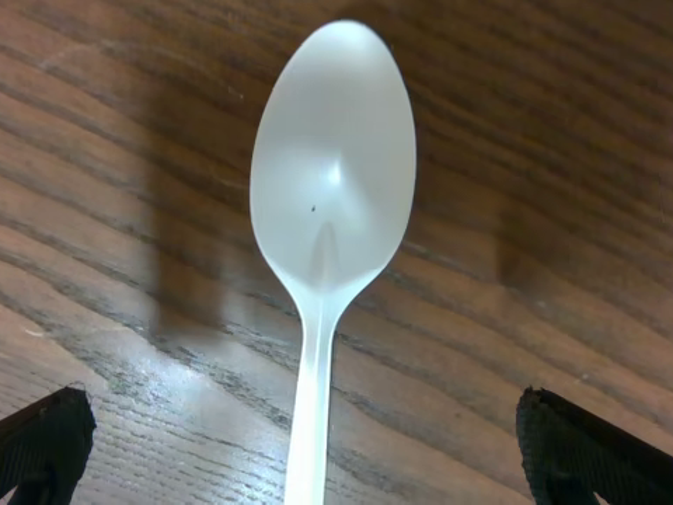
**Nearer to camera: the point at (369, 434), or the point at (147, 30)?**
Going with the point at (147, 30).

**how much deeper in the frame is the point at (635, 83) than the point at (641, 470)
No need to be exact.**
Depth difference is 5 cm.

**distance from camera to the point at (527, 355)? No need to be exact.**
Somewhere near 13 cm.

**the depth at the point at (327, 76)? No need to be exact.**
Its depth is about 10 cm.

